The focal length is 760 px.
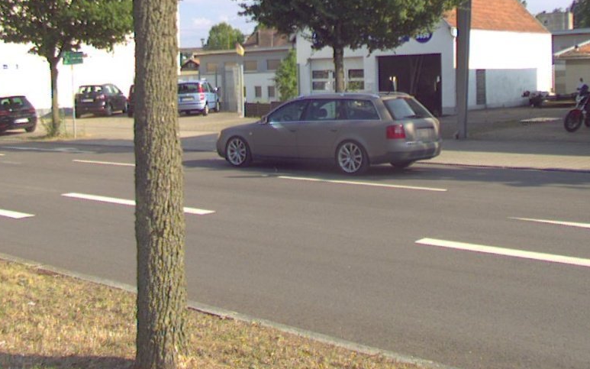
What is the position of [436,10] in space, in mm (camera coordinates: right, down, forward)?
(3189, -3821, 17025)

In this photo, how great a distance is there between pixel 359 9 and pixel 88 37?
1308 cm

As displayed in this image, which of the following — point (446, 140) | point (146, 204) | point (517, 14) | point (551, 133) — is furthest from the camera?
point (517, 14)

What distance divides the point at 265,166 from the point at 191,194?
3.45 meters

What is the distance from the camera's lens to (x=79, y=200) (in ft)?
36.1

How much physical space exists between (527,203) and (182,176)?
654 cm

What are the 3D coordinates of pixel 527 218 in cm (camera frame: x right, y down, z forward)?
(262, 35, 885)

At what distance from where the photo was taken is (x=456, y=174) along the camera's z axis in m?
13.7

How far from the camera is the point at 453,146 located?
12777mm

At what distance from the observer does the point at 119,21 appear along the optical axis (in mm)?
23963

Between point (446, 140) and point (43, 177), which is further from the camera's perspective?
point (43, 177)

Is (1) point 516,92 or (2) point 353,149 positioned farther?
(1) point 516,92

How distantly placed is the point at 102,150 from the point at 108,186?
929 centimetres

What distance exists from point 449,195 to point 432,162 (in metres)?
1.65

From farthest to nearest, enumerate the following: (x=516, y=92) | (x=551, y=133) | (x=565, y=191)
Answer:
(x=516, y=92), (x=551, y=133), (x=565, y=191)

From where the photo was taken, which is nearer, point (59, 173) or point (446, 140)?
point (446, 140)

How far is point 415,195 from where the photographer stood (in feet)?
36.5

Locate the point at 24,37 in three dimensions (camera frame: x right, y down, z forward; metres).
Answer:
(-9.26, -4.85, 25.21)

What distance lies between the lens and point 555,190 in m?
11.3

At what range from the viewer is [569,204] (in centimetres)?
999

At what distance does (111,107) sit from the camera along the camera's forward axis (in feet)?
115

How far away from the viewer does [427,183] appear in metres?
12.3

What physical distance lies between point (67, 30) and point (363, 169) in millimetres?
14234
